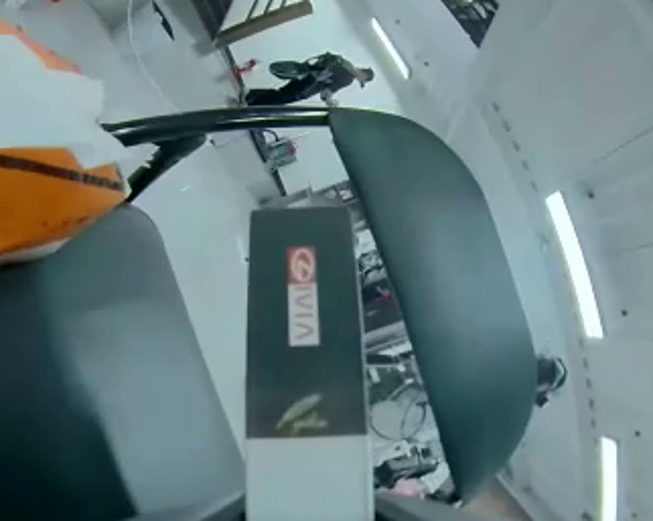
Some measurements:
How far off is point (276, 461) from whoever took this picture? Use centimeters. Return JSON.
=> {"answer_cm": 6.6}
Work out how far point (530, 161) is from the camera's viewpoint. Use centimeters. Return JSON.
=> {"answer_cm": 292.2}
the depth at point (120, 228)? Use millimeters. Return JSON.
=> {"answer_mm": 240}
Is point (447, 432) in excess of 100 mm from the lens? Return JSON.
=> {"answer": true}
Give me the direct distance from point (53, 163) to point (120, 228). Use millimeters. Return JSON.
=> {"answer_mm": 168}
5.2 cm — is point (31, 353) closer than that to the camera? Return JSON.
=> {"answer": false}
